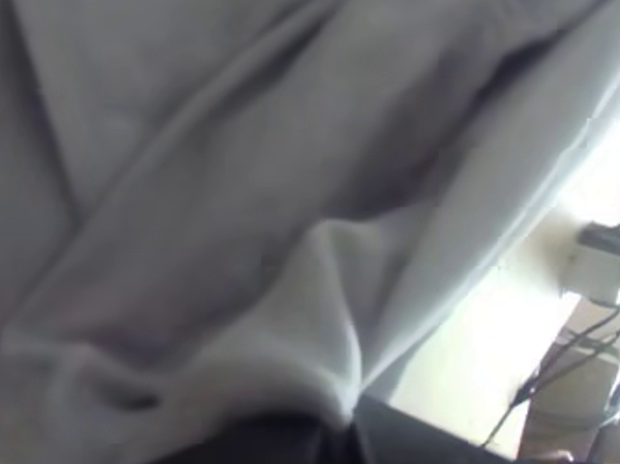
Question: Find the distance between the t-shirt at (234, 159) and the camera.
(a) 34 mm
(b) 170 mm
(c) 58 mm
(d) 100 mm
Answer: (b)

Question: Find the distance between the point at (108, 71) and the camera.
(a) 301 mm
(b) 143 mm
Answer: (b)

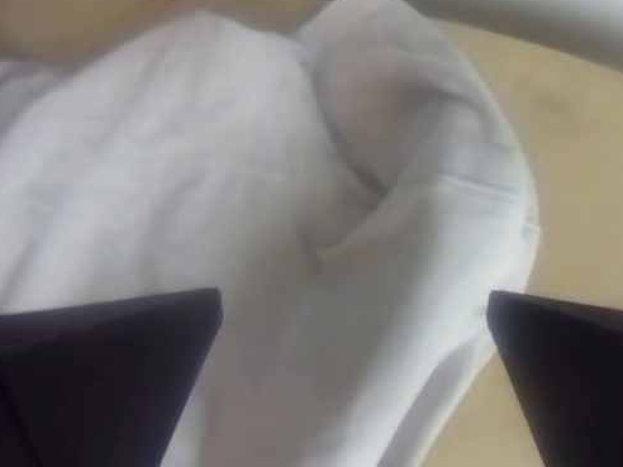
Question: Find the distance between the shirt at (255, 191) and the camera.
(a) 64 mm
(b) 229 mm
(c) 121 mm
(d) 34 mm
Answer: (b)

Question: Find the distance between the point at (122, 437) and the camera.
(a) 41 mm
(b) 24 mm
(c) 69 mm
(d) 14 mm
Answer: (c)

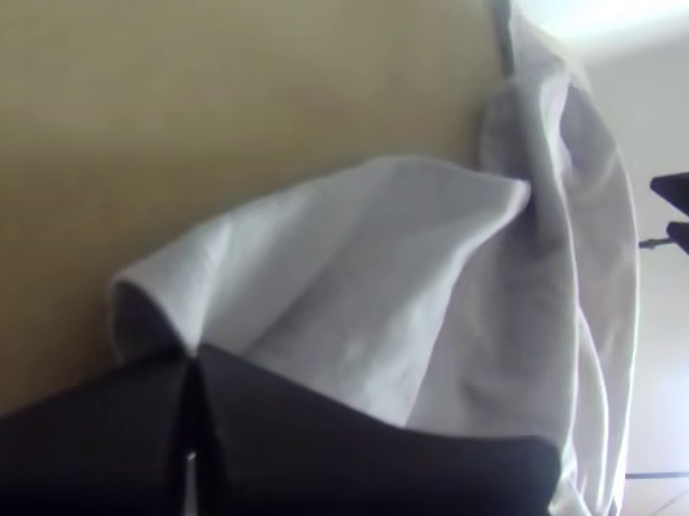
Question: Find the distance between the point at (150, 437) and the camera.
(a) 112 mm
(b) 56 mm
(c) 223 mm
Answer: (b)

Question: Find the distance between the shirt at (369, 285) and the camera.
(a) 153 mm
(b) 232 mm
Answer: (a)

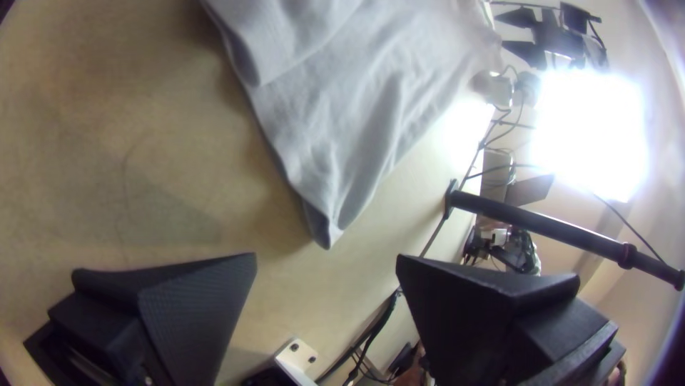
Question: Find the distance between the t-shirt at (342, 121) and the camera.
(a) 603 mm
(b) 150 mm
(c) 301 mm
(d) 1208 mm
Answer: (b)

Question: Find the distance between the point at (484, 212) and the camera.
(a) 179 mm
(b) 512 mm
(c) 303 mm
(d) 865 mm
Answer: (c)

